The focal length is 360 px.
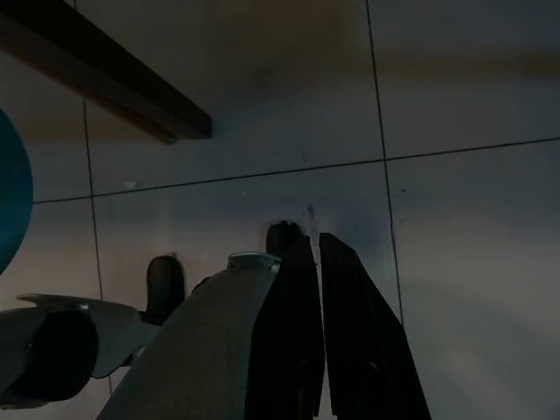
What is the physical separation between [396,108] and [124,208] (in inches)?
21.56

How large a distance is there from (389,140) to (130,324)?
506mm

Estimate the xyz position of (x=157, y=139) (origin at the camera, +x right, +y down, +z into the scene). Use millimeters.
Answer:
(-237, -136, 686)

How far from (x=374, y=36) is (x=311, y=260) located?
25.85 inches

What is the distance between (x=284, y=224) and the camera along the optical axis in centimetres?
64.1

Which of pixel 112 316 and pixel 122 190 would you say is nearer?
pixel 112 316

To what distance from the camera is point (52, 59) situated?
1.092 feet

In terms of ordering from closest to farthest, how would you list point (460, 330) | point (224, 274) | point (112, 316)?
1. point (224, 274)
2. point (112, 316)
3. point (460, 330)

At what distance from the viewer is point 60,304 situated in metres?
0.397

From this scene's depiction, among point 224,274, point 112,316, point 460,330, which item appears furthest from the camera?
point 460,330

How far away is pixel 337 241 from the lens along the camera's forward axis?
9.7 centimetres

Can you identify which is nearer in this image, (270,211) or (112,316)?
(112,316)

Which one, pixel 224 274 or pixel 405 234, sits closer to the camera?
pixel 224 274

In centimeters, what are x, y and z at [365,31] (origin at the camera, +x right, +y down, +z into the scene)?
(15.5, -32.5, 64.1)

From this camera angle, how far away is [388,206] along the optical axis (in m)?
0.628

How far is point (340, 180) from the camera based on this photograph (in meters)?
0.640

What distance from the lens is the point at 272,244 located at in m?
0.641

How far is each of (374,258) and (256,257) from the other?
1.262 feet

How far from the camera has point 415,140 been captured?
0.623 meters

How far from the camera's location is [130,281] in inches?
27.59

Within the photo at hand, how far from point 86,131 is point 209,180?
278 millimetres

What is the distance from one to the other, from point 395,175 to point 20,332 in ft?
1.848

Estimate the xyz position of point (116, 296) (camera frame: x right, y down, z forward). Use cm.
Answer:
(-32.4, 17.0, 70.5)
